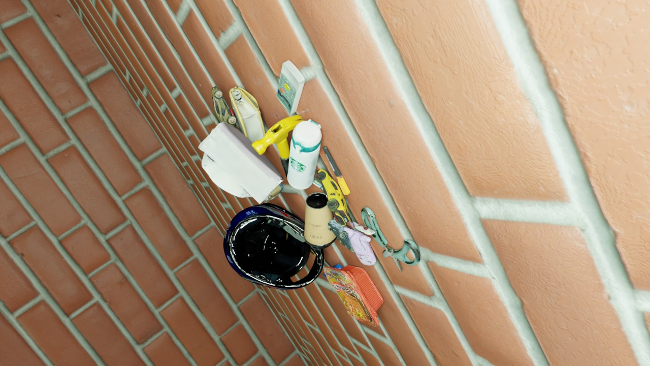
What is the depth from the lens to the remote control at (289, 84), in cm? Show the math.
Edge pixels: (287, 60), (290, 115)
Physical size across the line of sight ≈ 11.5 cm
Size in the image = sqrt((290 - 287)^2 + (115 - 60)^2) = 55 px
Focal length ≈ 470 px
Depth = focal length * physical size / size in the image = 470 * 11.5 / 55 = 98.3 cm
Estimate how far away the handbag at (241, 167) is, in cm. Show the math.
Edge pixels: (207, 136), (269, 198)
Physical size across the line of sight ≈ 21.4 cm
Size in the image = sqrt((269 - 207)^2 + (198 - 136)^2) = 88 px
Depth = focal length * physical size / size in the image = 470 * 21.4 / 88 = 114.3 cm
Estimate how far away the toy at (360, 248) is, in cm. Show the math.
Edge pixels: (345, 227), (374, 264)
Physical size across the line of sight ≈ 11.4 cm
Size in the image = sqrt((374 - 345)^2 + (264 - 227)^2) = 47 px
Depth = focal length * physical size / size in the image = 470 * 11.4 / 47 = 114.0 cm
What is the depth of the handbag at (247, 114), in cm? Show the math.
Edge pixels: (236, 86), (255, 141)
Physical size across the line of sight ≈ 15.6 cm
Size in the image = sqrt((255 - 236)^2 + (141 - 86)^2) = 58 px
Depth = focal length * physical size / size in the image = 470 * 15.6 / 58 = 126.4 cm
